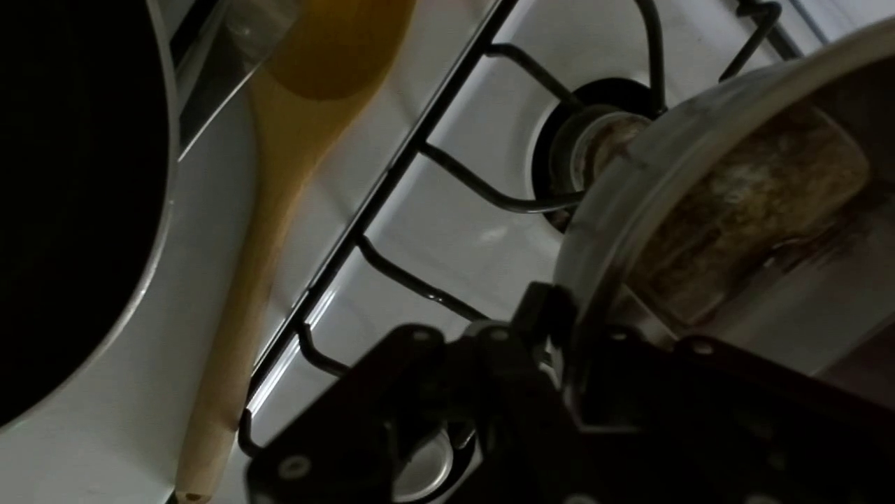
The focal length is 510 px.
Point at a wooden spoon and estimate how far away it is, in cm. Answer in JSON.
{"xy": [318, 81], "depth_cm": 21.9}
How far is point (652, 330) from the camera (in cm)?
17.2
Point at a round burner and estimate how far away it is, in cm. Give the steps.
Pixel: (585, 135)
Opposite edges: (533, 186), (635, 82)
Size in the image = sqrt((635 - 533)^2 + (186 - 82)^2) = 146 px
True size ≈ 8.5 cm
Distance = focal length * true size / size in the image = 510 * 8.5 / 146 = 29.7 cm
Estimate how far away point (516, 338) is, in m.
0.123
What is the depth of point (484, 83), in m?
0.277
